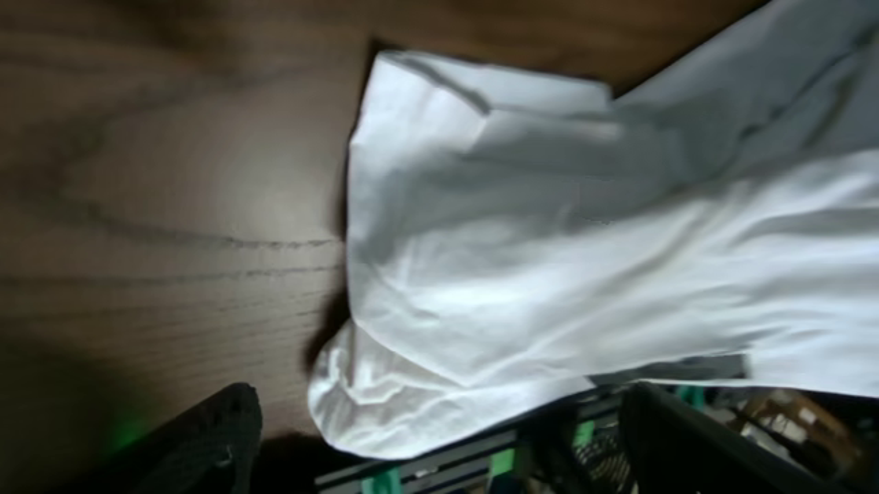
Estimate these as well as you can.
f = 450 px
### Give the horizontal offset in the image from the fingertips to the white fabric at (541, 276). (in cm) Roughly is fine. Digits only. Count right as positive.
4

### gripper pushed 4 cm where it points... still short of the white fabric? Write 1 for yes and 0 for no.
1

